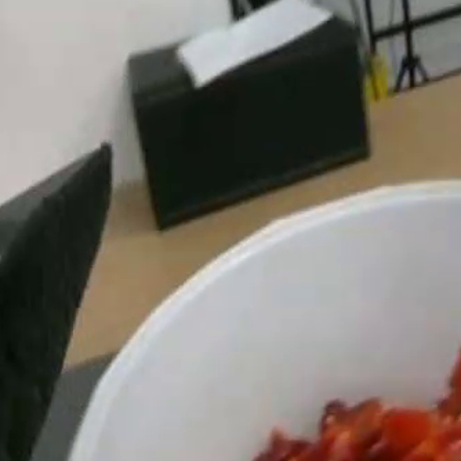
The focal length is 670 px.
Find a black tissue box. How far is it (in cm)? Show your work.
Pixel: (282, 119)
Endpoints: (141, 142), (363, 98)
Size in pixels = sqrt((363 - 141)^2 + (142 - 98)^2) = 226 px
Real size: about 20.0 cm
Depth = focal length * real size / size in pixels = 670 * 20.0 / 226 = 59.3 cm
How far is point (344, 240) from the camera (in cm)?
33.4
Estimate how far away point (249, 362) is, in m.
0.316
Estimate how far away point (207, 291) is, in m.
0.308
